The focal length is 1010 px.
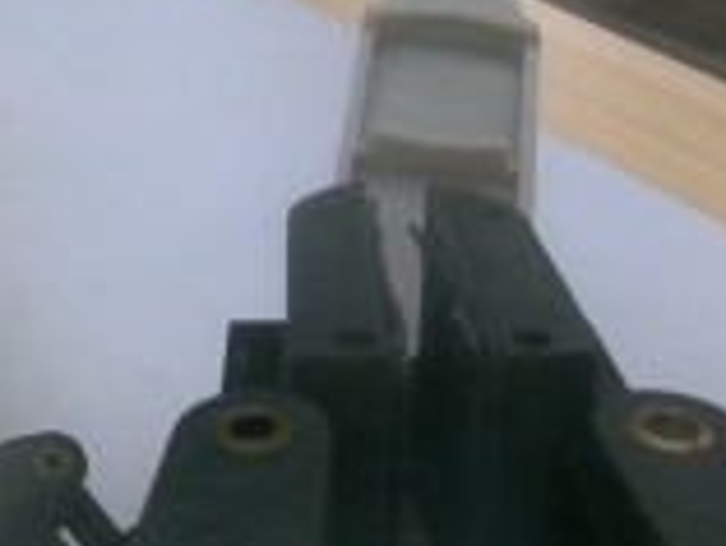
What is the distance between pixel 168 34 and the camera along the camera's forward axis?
1.169ft

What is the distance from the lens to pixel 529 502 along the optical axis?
0.267 ft

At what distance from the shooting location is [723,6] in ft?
5.607

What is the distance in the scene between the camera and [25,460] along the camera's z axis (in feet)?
0.454

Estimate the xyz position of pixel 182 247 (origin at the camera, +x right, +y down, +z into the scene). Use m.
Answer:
(-0.052, -0.007, 0.285)

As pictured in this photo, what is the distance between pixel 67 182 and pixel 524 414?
0.803ft

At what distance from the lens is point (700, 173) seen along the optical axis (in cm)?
36.2

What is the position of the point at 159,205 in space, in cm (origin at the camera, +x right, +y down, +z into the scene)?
(-6.1, -2.0, 29.6)

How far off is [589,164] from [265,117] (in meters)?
0.106

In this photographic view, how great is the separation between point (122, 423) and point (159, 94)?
0.430 feet

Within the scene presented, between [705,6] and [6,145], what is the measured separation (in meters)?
1.612

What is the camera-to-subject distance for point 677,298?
0.941 feet

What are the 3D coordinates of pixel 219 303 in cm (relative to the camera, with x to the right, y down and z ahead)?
(-3.9, 0.8, 27.1)

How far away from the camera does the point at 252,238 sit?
290 mm

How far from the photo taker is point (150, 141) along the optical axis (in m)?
0.316

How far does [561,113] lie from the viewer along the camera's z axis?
0.378 metres
